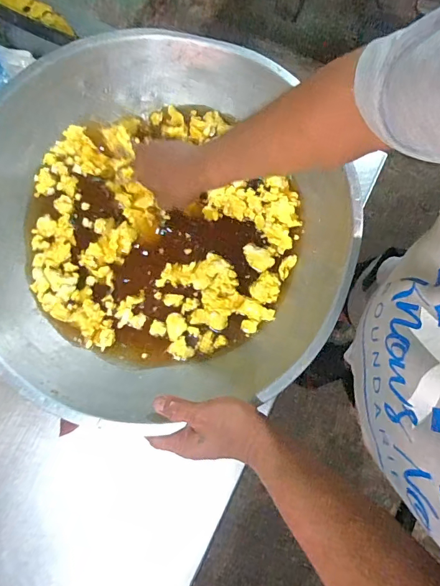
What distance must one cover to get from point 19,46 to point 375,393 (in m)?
0.645

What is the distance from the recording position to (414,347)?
32.2 centimetres

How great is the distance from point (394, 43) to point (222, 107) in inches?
12.26

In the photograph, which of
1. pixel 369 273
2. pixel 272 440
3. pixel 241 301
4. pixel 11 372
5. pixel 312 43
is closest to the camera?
pixel 272 440

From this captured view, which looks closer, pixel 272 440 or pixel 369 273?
pixel 272 440

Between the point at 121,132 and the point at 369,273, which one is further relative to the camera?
the point at 369,273

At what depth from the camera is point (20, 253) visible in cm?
54.9

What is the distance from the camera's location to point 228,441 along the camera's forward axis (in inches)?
16.38

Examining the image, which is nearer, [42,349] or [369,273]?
[42,349]

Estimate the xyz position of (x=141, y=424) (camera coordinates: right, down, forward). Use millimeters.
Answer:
(-82, 142, 461)

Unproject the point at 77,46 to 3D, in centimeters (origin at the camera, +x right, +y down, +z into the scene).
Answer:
(-17.0, -30.2, 49.7)

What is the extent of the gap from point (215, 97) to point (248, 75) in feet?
0.199

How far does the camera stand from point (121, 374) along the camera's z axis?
0.524 metres

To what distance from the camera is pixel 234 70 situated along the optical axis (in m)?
0.518

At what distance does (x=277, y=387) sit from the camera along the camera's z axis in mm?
451

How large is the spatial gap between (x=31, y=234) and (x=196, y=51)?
0.319 m

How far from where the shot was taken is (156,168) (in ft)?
1.690

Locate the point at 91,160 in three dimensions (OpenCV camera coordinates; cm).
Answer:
(-17.3, -18.5, 56.9)

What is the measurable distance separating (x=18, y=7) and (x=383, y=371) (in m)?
0.676

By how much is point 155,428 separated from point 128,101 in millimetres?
433

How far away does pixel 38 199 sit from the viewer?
56.0cm

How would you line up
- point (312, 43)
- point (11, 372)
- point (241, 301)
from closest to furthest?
point (11, 372) < point (241, 301) < point (312, 43)

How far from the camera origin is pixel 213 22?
1.527 metres
